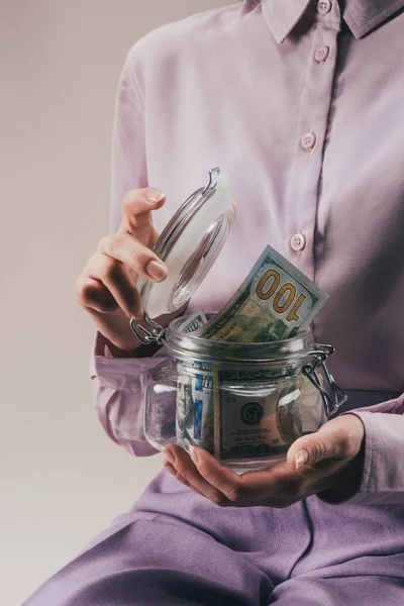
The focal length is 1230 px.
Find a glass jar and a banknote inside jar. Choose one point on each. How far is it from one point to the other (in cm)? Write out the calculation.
Glass jar: pixel (224, 373), depth ≈ 83.1 cm
Banknote inside jar: pixel (243, 411), depth ≈ 83.6 cm
Difference across the image ≈ 2.9 cm
Depth difference = 83.6 - 83.1 = 0.5 cm
Distance = √(difference across the image² + depth difference²) = √(2.9² + 0.5²) = 2.9 cm
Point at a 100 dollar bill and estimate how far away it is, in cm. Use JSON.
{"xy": [267, 304], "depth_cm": 85.6}
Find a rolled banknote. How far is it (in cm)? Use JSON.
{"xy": [194, 396], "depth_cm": 85.1}
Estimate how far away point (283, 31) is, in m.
0.990
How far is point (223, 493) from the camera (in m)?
0.832
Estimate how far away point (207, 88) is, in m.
1.037
